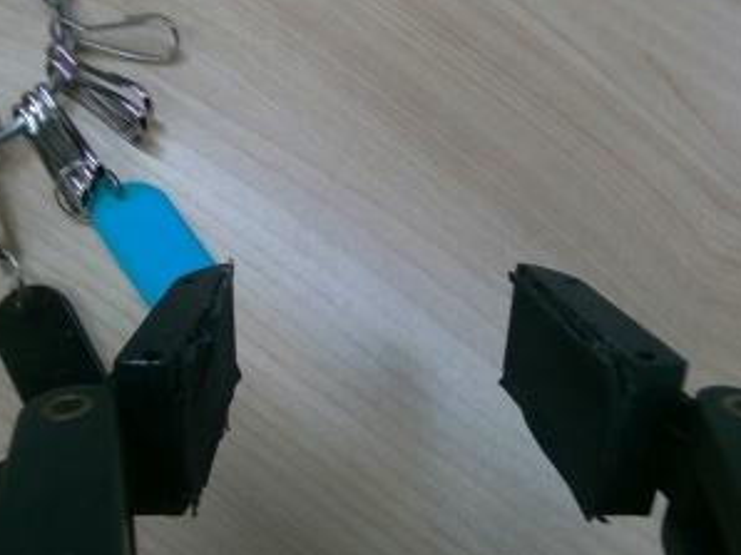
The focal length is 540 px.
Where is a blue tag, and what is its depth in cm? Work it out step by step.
Position in the image: (150, 237)
Edges: (115, 257), (178, 212)
Size in the image = sqrt((178 - 115)^2 + (257 - 212)^2) = 77 px
True size ≈ 2.1 cm
Distance = focal length * true size / size in the image = 540 * 2.1 / 77 = 14.7 cm
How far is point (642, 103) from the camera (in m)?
0.18
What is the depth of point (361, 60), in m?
0.17
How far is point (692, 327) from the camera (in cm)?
16.1
